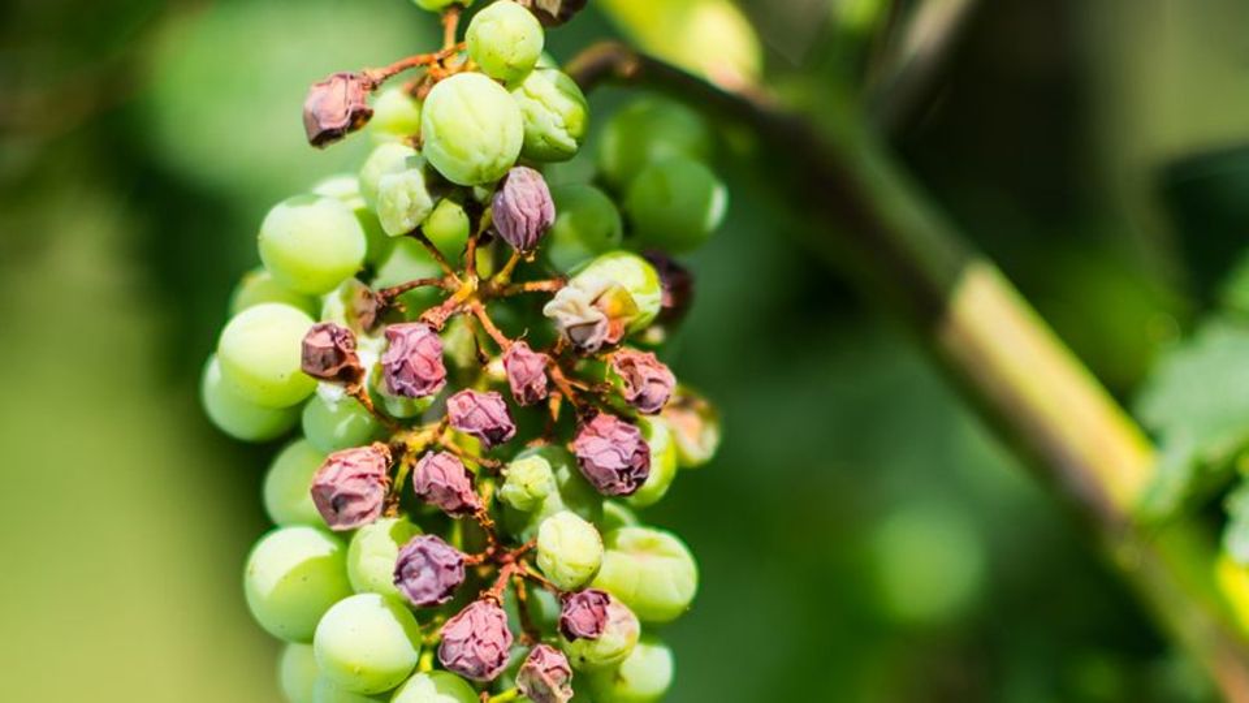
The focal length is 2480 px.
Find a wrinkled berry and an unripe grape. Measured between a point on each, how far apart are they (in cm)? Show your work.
Wrinkled berry: at (353, 486), depth ≈ 27.9 cm
Unripe grape: at (294, 581), depth ≈ 29.3 cm
Difference in the image plane ≈ 1.5 cm
Depth difference = 29.3 - 27.9 = 1.4 cm
Total distance = √(difference in the image plane² + depth difference²) = √(1.5² + 1.4²) = 2.1 cm
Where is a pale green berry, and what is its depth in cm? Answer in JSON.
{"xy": [471, 129], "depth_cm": 27.6}
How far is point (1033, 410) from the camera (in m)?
0.370
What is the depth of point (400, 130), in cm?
30.5
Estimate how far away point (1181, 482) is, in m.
0.364
